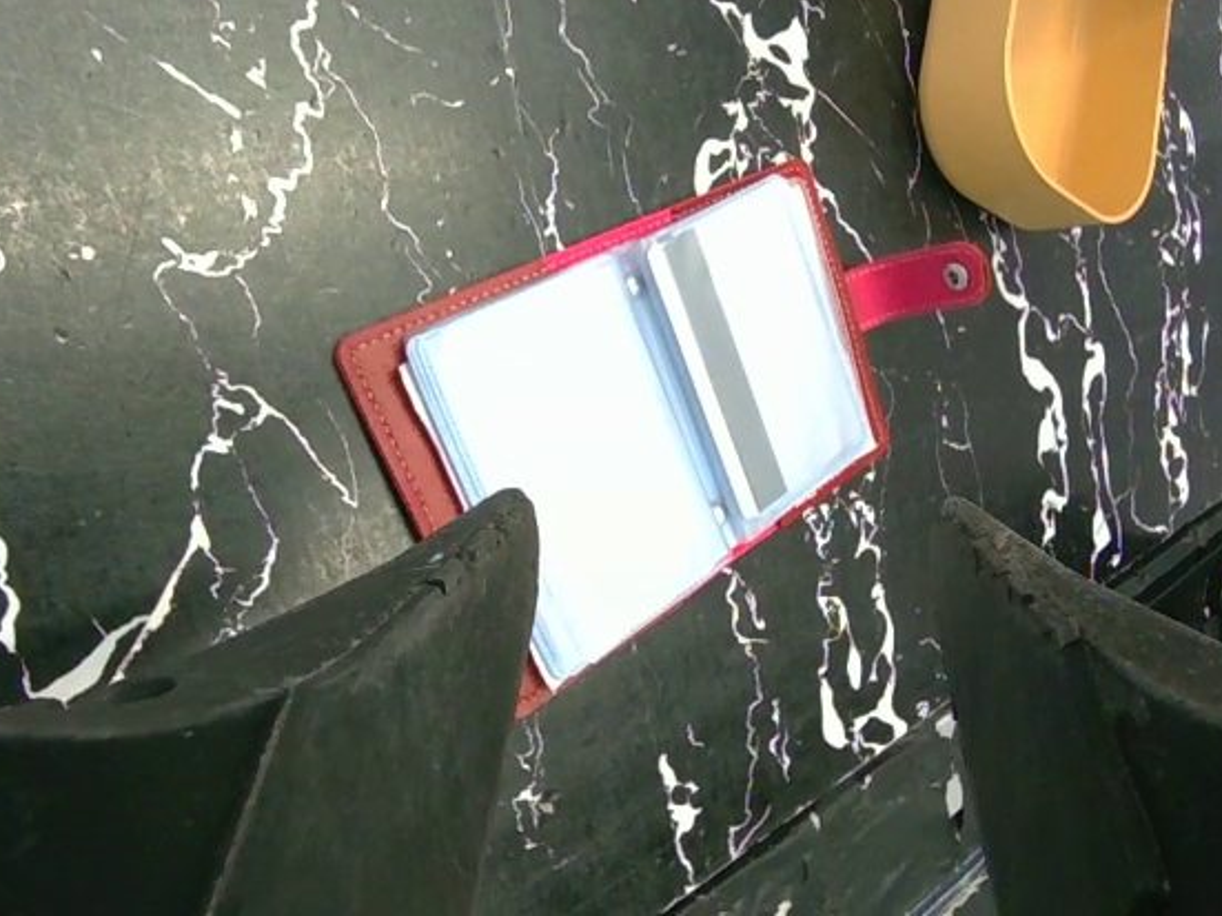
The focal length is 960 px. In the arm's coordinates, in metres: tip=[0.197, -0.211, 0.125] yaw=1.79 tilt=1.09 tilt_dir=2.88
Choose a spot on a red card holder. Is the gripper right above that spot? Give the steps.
Red card holder: at (937, 278)
Where the gripper would land: (447, 476)
Offset right in the image ≈ 0.154 m
Offset up in the image ≈ 0.059 m
Image right, in the arm's axes = (cos(yaw), sin(yaw)) = (cos(1.79), sin(1.79)) = (-0.217, 0.976)
Image up, in the arm's axes = (-sin(yaw), cos(yaw)) = (-0.976, -0.217)
Move = offset right × image right + offset up × image up = 0.154 × (-0.217, 0.976) + 0.059 × (-0.976, -0.217) = (-0.091, 0.138) m
New position = tip + move = (0.197, -0.211) + (-0.091, 0.138) = (0.106, -0.073) m
Distance to move = √((-0.091)² + 0.138²) = 0.165 m
Lined up (within 0.02 m)? 0.165 ≥ 0.02, so no
